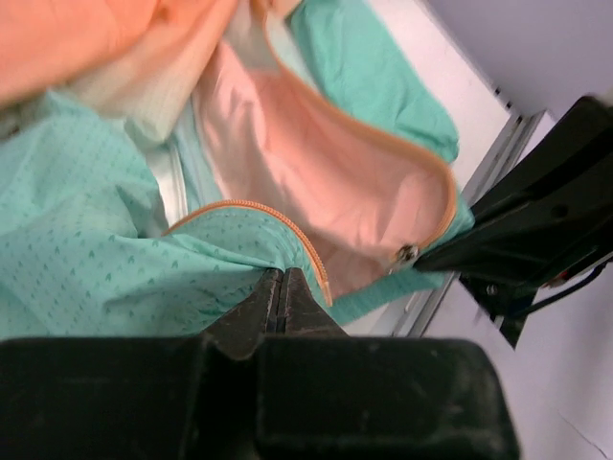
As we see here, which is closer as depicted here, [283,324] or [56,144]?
[283,324]

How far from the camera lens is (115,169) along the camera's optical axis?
0.237m

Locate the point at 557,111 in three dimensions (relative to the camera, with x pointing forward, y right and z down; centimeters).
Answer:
(60.6, 42.2, -19.9)

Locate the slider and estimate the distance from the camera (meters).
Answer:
(408, 254), 0.218 meters

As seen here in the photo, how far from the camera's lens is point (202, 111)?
334 millimetres

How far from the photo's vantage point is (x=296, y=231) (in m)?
0.167

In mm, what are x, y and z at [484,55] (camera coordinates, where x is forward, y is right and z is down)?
(605, 301, -290)

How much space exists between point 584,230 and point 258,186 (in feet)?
0.707

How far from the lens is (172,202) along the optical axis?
30.6cm

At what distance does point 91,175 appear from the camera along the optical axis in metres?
0.227

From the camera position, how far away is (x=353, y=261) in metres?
0.257

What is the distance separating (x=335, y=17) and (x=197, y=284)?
1.242ft

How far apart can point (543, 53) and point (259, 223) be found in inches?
24.21

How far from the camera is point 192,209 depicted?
1.000ft

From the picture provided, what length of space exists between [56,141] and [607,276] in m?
0.731

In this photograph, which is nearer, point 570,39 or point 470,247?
point 470,247

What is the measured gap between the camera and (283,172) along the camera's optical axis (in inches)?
11.03

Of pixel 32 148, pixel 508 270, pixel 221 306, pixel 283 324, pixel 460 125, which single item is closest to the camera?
pixel 283 324
